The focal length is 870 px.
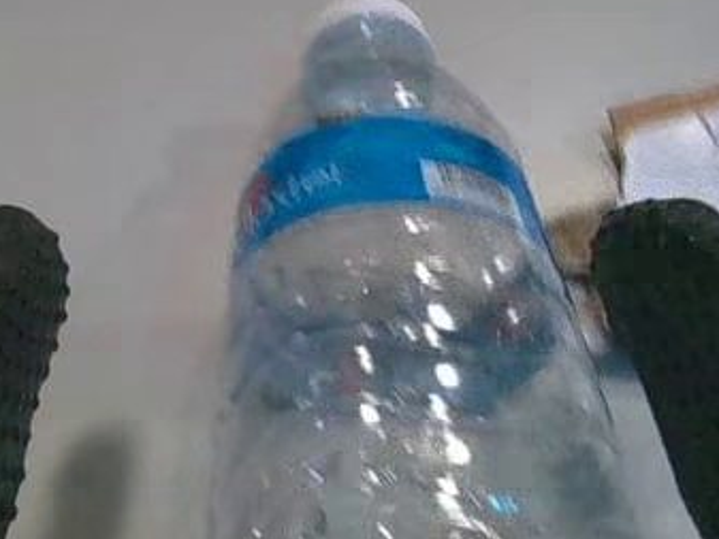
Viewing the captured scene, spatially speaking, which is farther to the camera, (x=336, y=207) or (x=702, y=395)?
(x=336, y=207)

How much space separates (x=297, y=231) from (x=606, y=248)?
1.72 inches

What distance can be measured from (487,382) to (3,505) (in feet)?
0.197

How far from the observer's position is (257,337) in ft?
0.413

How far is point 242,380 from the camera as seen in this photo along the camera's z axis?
0.410 feet

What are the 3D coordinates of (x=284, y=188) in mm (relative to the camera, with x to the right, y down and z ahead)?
(-12, -13, 137)

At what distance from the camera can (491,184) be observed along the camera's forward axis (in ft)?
0.442

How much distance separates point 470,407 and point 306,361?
0.022 m

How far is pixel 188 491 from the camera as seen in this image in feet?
0.523

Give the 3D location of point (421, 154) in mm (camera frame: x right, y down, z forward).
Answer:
(9, -18, 134)

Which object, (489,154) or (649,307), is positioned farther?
(489,154)

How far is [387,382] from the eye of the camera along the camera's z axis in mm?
112

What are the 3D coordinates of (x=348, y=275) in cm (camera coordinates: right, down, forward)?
(-0.2, 0.1, 12.1)

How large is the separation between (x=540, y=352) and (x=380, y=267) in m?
0.024

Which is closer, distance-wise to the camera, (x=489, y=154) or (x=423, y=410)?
(x=423, y=410)

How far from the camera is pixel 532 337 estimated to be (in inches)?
4.73

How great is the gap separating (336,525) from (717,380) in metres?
0.042

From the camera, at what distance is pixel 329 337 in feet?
0.388

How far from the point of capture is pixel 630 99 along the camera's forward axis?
246 mm

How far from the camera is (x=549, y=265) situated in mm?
135
